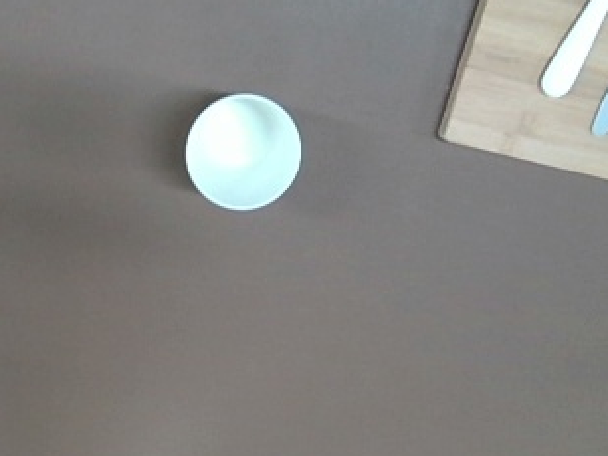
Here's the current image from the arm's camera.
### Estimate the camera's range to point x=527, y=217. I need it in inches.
24.8

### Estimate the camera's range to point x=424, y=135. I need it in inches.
23.7

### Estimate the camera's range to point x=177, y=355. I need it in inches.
24.8

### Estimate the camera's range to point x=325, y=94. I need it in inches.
23.0

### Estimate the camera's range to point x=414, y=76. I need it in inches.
23.2

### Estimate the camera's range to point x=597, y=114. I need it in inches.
23.6

